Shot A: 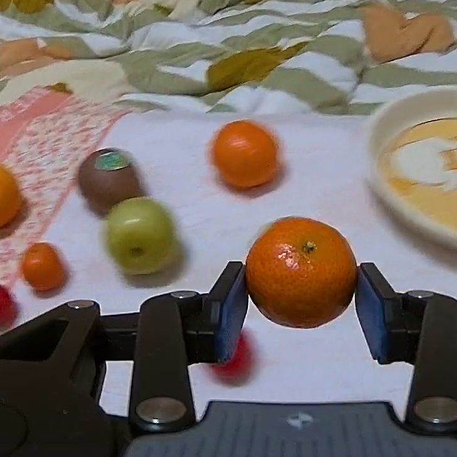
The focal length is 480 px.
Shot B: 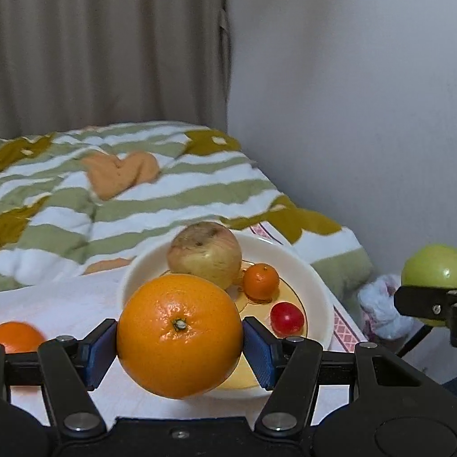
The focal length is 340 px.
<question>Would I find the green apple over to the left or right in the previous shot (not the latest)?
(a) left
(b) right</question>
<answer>a</answer>
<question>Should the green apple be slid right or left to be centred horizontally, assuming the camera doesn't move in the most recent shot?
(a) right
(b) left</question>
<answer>b</answer>
